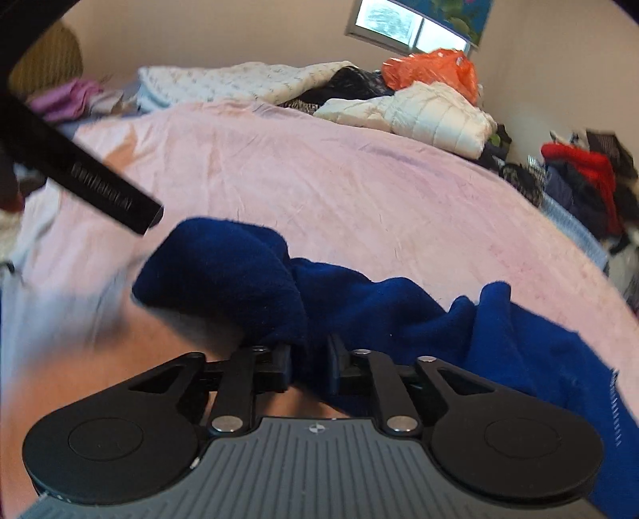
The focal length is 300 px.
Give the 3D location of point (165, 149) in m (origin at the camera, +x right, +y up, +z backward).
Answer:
(-0.210, 0.162, -0.355)

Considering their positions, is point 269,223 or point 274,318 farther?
point 269,223

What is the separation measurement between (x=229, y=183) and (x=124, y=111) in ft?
1.757

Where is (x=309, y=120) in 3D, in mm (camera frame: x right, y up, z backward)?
(-16, 333, -630)

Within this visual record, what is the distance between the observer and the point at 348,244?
0.301m

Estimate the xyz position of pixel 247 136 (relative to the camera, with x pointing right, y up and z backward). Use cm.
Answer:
(-11.3, 21.3, -45.0)

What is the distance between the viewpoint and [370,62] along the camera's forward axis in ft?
5.835

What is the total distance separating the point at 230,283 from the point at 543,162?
1948mm

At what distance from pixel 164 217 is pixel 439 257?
11.75 inches

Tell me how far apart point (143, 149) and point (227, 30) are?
68.14 inches

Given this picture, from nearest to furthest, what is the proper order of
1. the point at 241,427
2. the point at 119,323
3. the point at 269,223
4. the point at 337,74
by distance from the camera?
1. the point at 241,427
2. the point at 119,323
3. the point at 269,223
4. the point at 337,74

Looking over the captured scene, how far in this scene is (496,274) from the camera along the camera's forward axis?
0.324 m

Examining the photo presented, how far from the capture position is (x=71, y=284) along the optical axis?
16.4 cm

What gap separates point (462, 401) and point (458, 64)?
131.5cm

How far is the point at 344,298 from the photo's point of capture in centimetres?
18.2

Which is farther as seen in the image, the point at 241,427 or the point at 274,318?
the point at 274,318

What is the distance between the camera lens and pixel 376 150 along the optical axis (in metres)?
0.555

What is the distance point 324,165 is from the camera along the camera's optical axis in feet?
1.416

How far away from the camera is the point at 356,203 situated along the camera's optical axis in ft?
1.202

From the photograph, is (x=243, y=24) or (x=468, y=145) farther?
(x=243, y=24)

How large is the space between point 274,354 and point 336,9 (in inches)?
87.66

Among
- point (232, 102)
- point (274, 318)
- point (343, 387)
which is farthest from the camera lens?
point (232, 102)

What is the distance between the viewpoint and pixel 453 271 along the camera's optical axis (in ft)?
1.007
